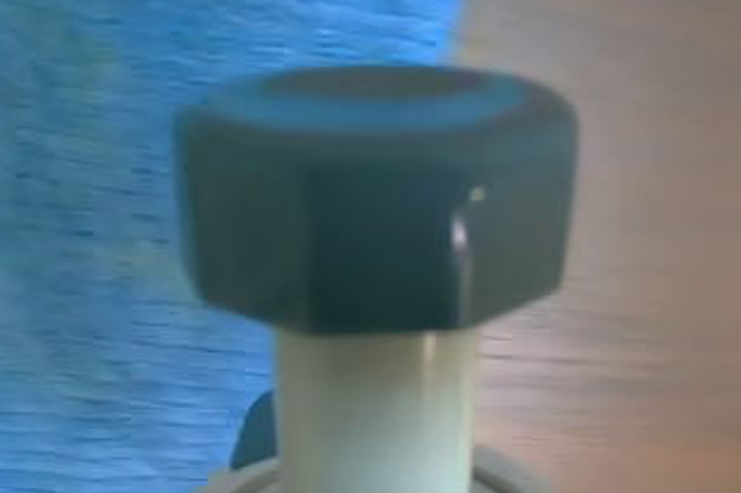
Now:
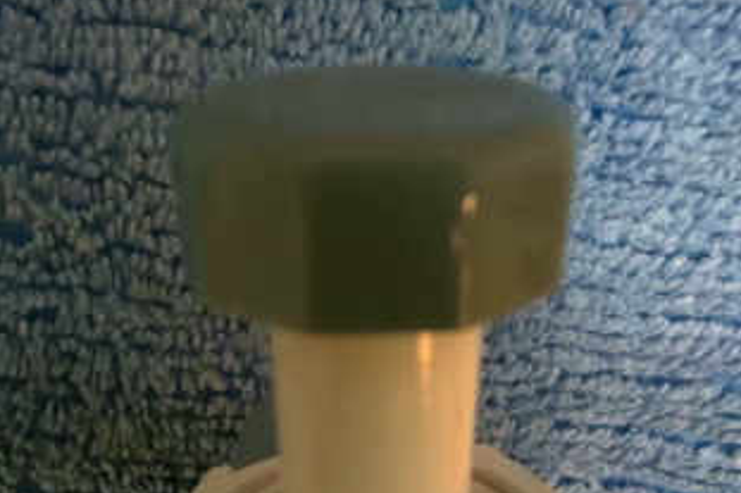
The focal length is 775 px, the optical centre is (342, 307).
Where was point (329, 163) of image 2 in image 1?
moved
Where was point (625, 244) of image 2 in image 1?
out of view
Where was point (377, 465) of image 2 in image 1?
moved
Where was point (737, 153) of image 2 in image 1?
out of view
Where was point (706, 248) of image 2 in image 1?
out of view
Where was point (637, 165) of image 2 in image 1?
out of view
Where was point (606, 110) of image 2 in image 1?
out of view
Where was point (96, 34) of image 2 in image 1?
out of view
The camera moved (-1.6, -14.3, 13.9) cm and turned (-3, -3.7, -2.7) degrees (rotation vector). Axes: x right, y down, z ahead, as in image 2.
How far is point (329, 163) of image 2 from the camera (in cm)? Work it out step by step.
Match in image 1: it moved, so can't triangulate
Depth by eye ≈ 5.3 cm
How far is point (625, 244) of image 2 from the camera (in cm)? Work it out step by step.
Match in image 1: out of view, so can't triangulate
Depth by eye ≈ 7.9 cm
